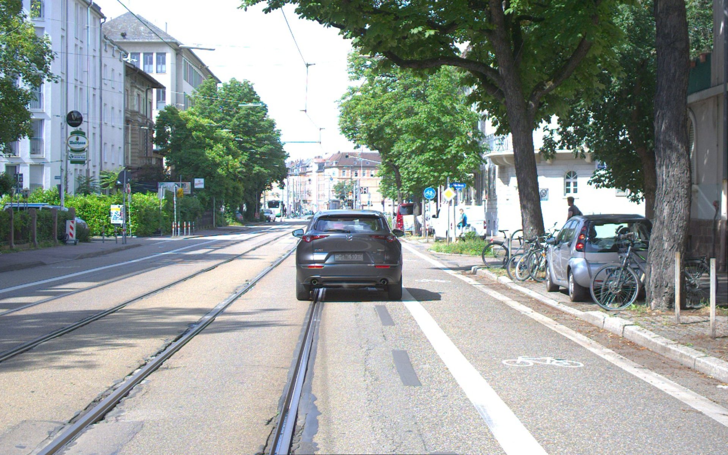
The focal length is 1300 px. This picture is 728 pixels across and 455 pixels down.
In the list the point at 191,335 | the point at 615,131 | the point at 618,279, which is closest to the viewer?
the point at 191,335

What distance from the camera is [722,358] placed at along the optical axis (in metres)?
13.2

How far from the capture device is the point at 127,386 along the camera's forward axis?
11.4m

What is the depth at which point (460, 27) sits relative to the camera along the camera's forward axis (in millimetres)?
29879

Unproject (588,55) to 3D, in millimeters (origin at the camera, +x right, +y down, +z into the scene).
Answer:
(5094, -3746, 29214)

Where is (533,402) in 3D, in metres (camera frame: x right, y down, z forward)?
(1.40, 1.46, 10.62)

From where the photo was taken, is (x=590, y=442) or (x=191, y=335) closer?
(x=590, y=442)

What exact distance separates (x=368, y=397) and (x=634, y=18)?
23.7 meters

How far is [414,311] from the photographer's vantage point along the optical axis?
1983 centimetres

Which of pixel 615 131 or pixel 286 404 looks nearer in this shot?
pixel 286 404

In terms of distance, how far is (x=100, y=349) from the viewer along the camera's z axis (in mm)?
14247

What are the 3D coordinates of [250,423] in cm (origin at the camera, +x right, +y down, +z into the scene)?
(-79, 143, 930)

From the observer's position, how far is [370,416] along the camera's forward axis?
9744mm

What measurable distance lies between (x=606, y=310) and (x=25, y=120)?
79.3 feet

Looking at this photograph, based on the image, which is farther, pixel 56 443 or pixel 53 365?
pixel 53 365

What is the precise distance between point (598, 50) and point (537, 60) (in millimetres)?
1872

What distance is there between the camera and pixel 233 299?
22.2 meters

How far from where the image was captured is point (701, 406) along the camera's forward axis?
1065 cm

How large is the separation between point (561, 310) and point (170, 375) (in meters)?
10.5

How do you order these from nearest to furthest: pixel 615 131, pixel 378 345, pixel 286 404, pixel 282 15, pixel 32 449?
pixel 32 449 → pixel 286 404 → pixel 378 345 → pixel 282 15 → pixel 615 131

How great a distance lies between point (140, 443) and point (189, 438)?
329 millimetres

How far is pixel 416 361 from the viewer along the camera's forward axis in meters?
13.3

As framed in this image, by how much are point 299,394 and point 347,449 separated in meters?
2.63
